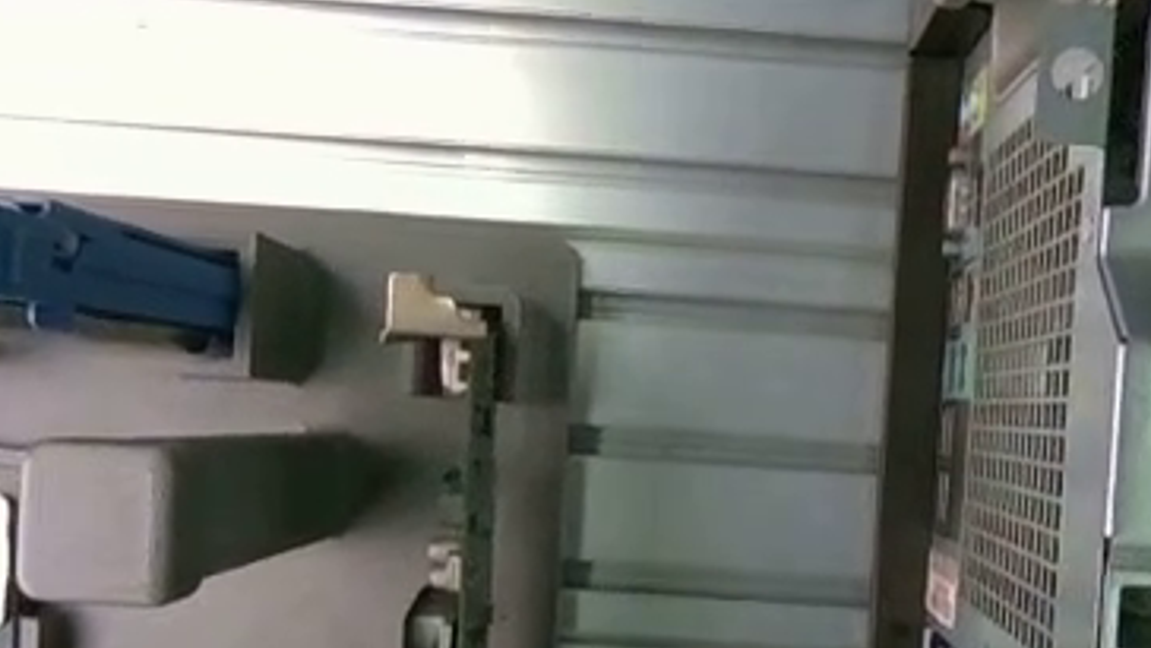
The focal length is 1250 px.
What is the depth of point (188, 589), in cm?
23.3
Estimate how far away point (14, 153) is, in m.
0.365
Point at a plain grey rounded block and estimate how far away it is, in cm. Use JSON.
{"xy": [128, 519], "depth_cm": 22.1}
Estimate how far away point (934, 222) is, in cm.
34.9
